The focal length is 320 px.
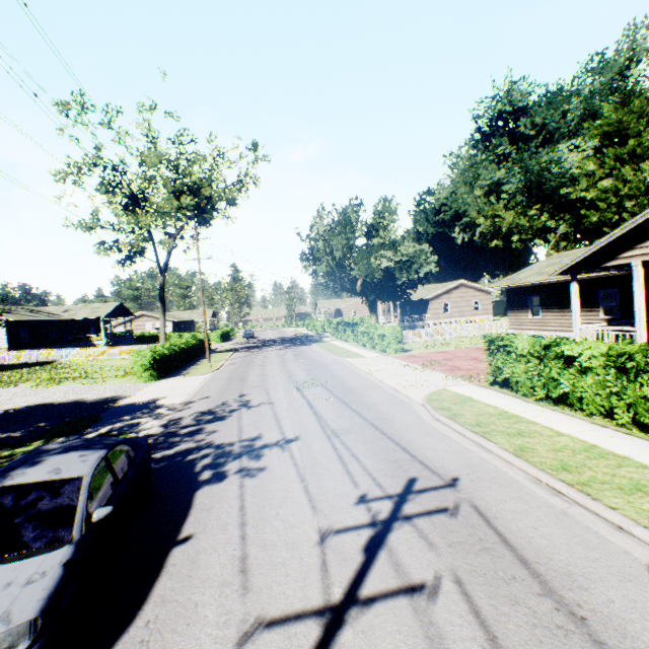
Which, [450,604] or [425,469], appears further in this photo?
[425,469]

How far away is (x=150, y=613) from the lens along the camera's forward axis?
4.08 meters

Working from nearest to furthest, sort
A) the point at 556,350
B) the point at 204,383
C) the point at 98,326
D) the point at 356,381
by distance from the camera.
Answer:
the point at 556,350, the point at 356,381, the point at 204,383, the point at 98,326

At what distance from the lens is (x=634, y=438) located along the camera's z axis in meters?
7.46

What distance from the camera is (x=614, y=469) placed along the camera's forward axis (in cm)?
626

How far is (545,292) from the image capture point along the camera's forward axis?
2158cm

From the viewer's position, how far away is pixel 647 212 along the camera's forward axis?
10805mm

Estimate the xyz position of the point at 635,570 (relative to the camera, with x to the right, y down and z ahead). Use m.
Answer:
(3.94, 3.12, 4.12)

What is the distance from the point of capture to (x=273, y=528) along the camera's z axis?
5.49 m

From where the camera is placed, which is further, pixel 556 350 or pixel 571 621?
pixel 556 350

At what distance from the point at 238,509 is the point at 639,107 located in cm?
5478

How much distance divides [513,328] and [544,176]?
30497mm

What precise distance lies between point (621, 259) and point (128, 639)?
671 inches

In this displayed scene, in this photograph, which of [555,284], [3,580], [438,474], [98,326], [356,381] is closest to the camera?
[3,580]

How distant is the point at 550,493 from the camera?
5.86 meters

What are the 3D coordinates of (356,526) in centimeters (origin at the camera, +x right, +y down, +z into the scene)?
(53, 335, 537)

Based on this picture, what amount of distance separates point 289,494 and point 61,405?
588 inches

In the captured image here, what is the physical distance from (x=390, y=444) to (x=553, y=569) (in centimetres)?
443

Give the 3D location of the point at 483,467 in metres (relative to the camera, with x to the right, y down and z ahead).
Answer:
(3.39, 3.07, 6.93)

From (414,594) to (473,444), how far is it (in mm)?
4854

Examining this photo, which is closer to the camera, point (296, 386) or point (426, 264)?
point (296, 386)

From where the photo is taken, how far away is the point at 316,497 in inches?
249

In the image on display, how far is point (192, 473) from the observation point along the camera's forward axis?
7.82m
